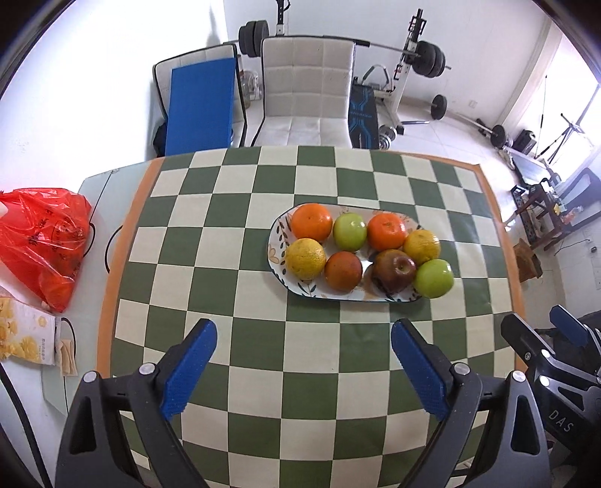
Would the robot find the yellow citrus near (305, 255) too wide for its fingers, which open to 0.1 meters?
No

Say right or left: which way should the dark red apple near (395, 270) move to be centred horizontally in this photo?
left

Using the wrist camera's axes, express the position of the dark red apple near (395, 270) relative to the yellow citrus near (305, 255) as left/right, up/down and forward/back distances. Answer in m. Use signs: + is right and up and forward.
[0.121, -0.020, -0.007]

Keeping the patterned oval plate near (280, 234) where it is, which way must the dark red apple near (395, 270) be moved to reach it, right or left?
left

